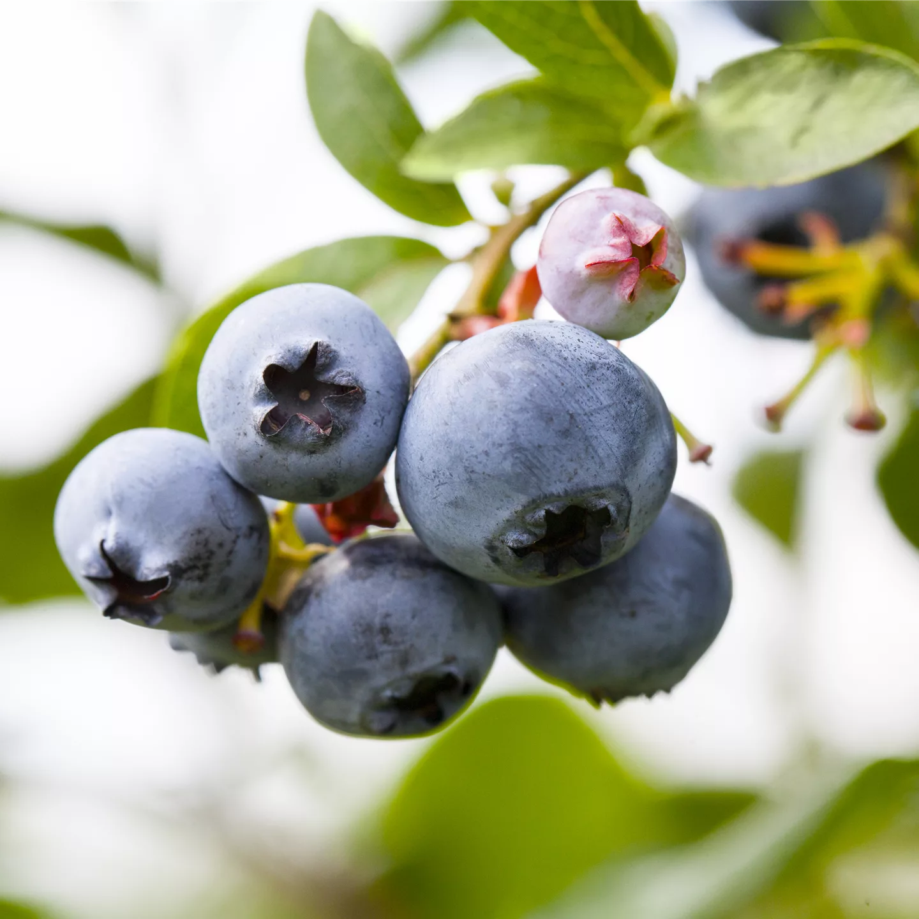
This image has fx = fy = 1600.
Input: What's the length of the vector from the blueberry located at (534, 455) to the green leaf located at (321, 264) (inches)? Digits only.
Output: 1.2
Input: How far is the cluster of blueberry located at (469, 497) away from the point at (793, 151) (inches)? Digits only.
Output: 1.2
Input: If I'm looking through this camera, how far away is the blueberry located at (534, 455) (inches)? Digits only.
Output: 3.3
